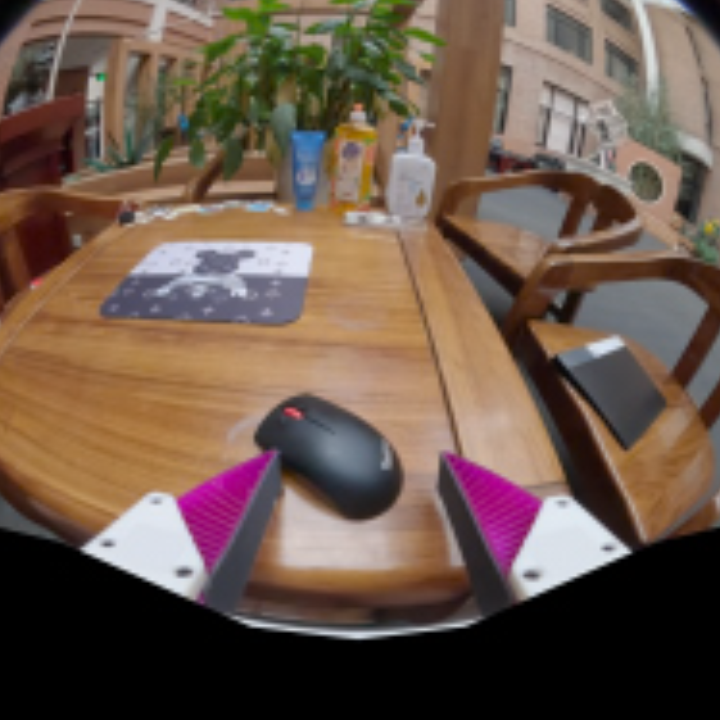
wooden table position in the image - column 102, row 386
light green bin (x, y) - Can't see any light green bin
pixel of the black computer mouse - column 329, row 452
